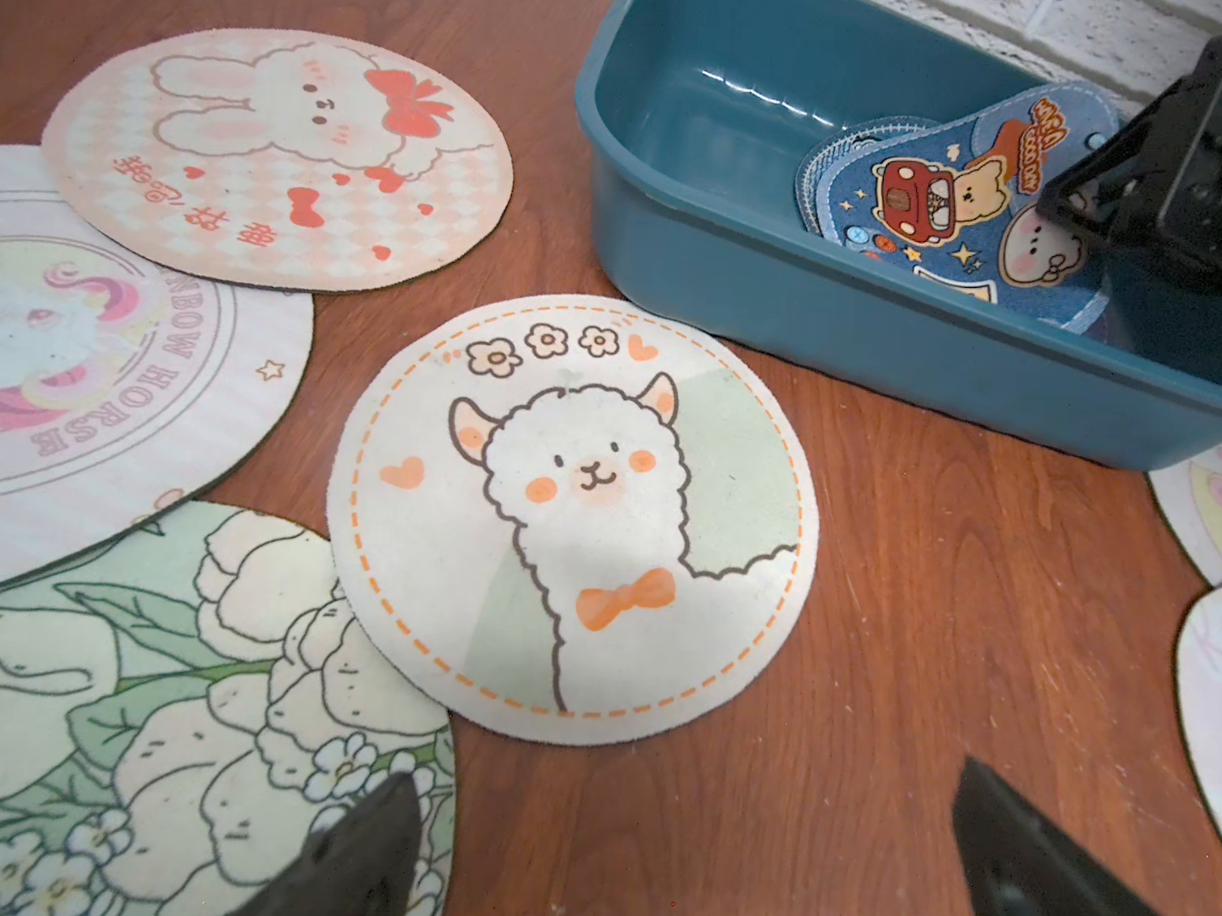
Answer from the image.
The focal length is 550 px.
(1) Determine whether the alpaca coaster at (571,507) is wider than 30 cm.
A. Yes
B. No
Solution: B. No
